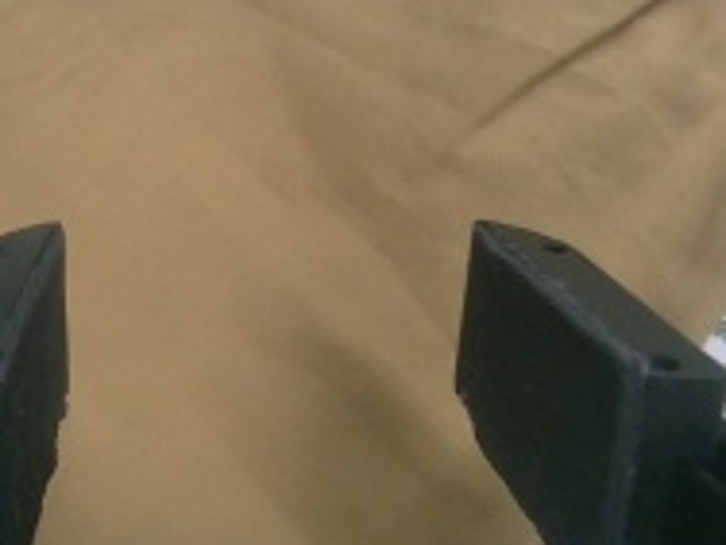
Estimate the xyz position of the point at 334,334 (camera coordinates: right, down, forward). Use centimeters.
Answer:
(-0.6, 1.1, 14.8)

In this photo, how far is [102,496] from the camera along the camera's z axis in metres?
0.135

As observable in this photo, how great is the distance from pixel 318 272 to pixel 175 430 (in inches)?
1.49

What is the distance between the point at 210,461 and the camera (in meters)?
0.139

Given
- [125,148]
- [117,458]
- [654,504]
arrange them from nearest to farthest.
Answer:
[654,504] < [117,458] < [125,148]

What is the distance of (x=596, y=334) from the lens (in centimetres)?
7.8

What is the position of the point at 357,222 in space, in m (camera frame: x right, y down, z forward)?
(-0.002, -0.009, 0.157)

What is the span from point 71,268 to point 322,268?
46 millimetres

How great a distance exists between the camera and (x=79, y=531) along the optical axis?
0.433 ft

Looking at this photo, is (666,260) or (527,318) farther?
(666,260)

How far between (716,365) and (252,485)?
8.2 centimetres

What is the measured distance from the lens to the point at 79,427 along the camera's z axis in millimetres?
139

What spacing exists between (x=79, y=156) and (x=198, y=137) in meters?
0.024

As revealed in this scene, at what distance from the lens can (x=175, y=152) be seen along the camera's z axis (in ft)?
0.530

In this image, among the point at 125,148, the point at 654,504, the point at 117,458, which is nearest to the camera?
the point at 654,504

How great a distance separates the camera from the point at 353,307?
0.483 feet

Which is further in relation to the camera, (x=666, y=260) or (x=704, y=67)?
(x=704, y=67)

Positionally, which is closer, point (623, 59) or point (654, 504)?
point (654, 504)

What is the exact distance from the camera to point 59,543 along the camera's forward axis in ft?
0.430

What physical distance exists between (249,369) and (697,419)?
0.085 meters

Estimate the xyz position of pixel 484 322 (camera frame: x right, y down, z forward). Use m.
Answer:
(0.013, 0.005, 0.096)

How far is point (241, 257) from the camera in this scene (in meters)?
0.153

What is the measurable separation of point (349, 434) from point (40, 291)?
0.239 ft
